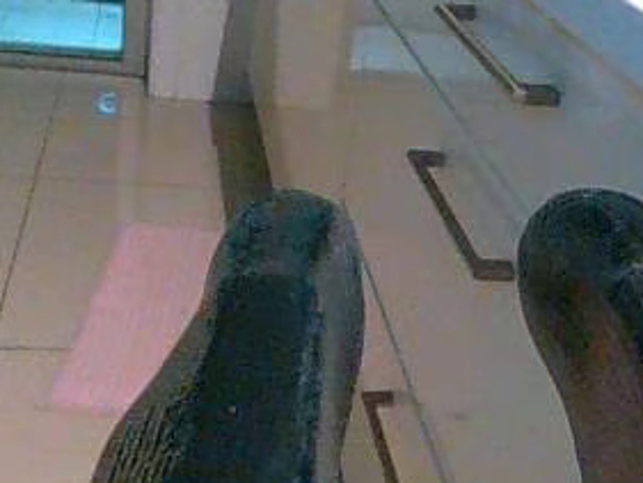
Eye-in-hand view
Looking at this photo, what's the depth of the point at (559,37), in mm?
Approximately 555 mm
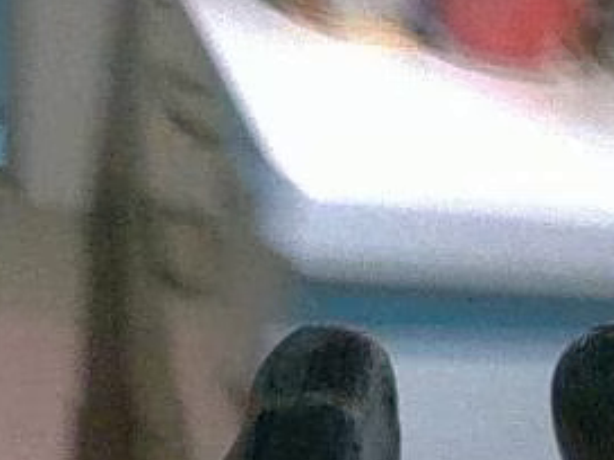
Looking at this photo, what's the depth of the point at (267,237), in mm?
Approximately 407 mm
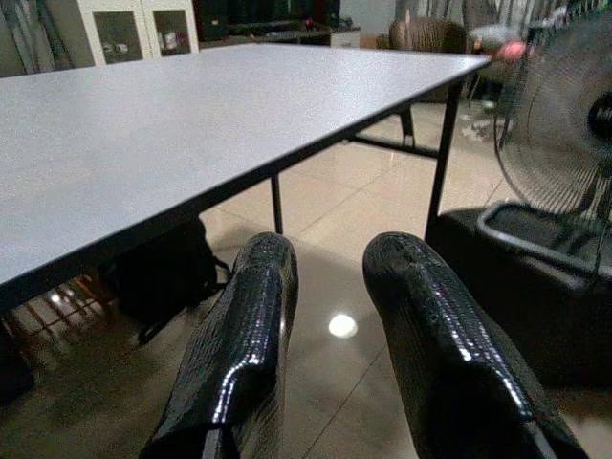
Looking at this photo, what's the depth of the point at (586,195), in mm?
Approximately 794 mm
